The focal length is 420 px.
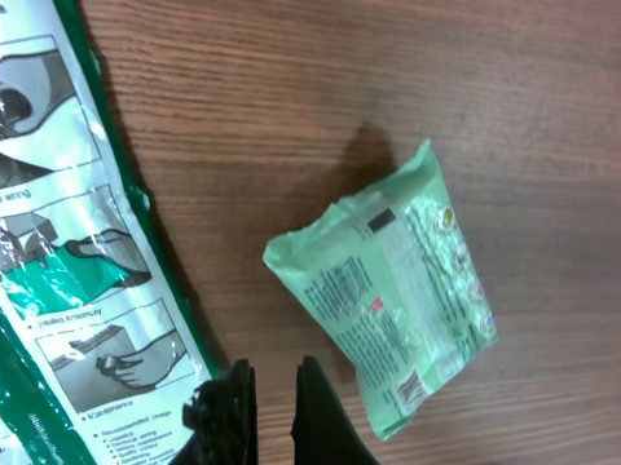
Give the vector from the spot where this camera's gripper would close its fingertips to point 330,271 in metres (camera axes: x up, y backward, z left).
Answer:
(0.019, -0.063, -0.015)

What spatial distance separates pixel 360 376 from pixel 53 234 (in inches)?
5.33

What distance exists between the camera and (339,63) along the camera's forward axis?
162mm

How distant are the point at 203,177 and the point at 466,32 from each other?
4.77 inches

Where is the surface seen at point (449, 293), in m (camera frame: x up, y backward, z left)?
(-0.026, -0.183, -0.059)

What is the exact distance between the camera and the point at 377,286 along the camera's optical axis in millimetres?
167

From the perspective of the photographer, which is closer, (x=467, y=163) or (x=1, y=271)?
(x=1, y=271)

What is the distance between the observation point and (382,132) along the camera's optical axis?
17.8cm

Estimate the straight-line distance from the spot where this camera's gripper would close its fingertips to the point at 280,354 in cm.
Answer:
11.0

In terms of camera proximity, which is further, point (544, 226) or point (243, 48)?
point (544, 226)

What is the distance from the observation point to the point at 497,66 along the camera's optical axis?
18.5cm

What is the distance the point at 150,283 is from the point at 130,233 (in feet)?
0.068

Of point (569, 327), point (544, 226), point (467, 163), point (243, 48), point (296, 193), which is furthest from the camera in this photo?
point (569, 327)

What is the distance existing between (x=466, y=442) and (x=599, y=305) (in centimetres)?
11.8

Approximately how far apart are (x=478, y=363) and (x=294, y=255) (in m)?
0.154

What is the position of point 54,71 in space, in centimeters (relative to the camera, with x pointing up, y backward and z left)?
(4.9, -12.2, 7.8)

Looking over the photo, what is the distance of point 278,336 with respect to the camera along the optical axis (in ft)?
0.649

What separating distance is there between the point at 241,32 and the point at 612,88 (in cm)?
17.9

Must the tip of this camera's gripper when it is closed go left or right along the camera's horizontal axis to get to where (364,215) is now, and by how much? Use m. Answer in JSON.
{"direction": "right", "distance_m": 0.028}

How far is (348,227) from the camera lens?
0.513 ft

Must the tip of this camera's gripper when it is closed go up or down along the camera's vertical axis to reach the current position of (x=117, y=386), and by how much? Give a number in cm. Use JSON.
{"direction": "down", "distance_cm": 2.8}

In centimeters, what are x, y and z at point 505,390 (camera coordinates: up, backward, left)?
(-9.8, -26.7, -12.0)

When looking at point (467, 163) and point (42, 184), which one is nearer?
point (42, 184)

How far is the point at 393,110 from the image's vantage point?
17.6cm

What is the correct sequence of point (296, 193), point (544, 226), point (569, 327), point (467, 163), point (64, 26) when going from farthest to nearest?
point (569, 327) → point (544, 226) → point (467, 163) → point (296, 193) → point (64, 26)

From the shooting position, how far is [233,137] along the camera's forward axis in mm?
158

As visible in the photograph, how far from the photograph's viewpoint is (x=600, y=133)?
0.217m
